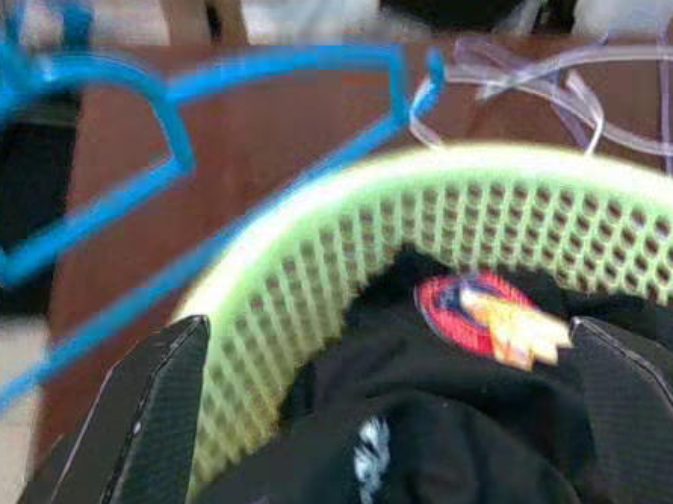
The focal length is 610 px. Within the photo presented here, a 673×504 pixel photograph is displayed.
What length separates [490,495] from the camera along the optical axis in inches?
8.62

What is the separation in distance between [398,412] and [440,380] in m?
0.029

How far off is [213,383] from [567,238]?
0.193m

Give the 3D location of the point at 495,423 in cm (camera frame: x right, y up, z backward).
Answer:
(6.4, -6.8, -24.4)

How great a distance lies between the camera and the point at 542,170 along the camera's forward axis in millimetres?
307

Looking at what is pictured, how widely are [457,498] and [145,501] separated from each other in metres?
0.164

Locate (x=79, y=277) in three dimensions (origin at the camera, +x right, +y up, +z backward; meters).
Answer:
(-0.157, -0.015, -0.371)

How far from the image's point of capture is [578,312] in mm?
312

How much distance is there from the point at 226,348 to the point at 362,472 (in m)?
0.081

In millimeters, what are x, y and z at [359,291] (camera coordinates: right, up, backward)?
(11, -20, -312)

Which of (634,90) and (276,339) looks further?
(634,90)

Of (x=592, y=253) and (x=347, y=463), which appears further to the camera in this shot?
(x=592, y=253)

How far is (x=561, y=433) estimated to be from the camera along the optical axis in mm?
241

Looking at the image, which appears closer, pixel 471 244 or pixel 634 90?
pixel 471 244

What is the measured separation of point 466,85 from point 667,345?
34.1cm

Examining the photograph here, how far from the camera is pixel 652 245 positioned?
308mm

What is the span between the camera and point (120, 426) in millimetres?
77

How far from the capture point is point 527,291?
0.312 m

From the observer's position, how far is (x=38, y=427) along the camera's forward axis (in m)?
0.304

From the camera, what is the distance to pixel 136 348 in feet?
0.310

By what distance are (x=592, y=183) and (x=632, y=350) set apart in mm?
233

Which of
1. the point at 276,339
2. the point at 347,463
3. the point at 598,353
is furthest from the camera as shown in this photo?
the point at 276,339

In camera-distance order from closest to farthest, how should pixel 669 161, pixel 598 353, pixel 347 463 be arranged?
pixel 598 353
pixel 347 463
pixel 669 161
